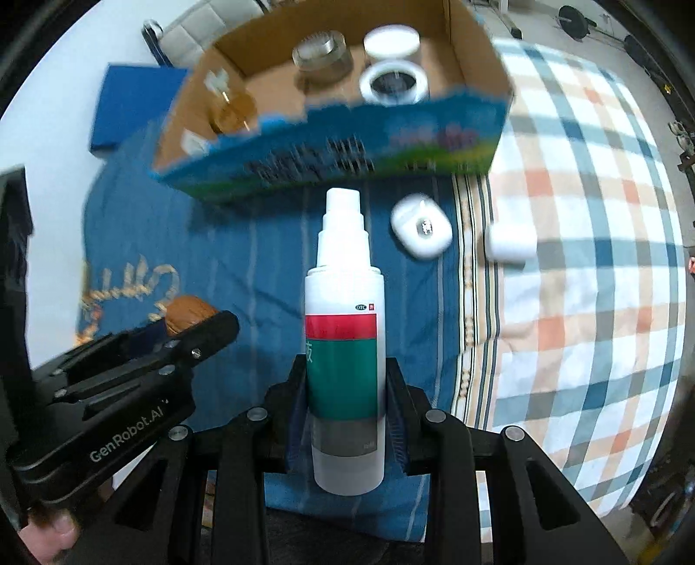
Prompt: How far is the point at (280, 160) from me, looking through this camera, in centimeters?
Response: 20.7 cm.

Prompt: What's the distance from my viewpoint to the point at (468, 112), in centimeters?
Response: 13.2 cm.

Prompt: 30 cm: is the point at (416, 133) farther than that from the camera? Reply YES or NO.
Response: NO.

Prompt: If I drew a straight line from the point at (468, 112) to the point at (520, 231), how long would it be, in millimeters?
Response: 103 mm.

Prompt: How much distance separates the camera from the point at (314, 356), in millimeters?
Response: 103 mm.

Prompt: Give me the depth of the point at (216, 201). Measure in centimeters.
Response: 28.0 cm.

